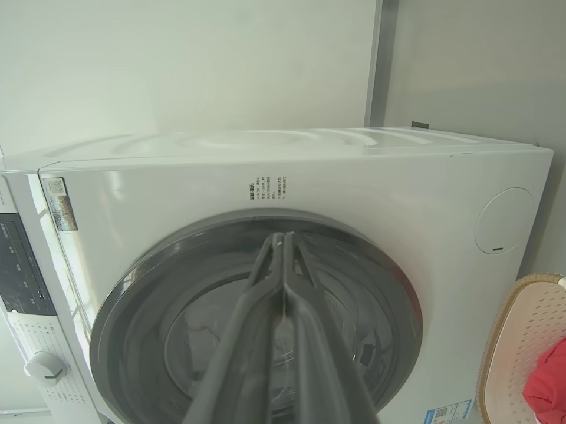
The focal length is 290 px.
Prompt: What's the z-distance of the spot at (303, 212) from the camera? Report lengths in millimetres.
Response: 381

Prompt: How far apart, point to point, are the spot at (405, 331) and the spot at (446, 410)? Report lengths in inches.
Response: 12.1

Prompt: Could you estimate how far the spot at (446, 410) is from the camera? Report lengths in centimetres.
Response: 54.9

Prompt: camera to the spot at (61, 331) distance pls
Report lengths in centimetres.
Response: 45.2

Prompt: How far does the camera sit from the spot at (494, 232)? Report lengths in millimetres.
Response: 442

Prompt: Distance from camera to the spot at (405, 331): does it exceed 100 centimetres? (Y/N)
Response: N

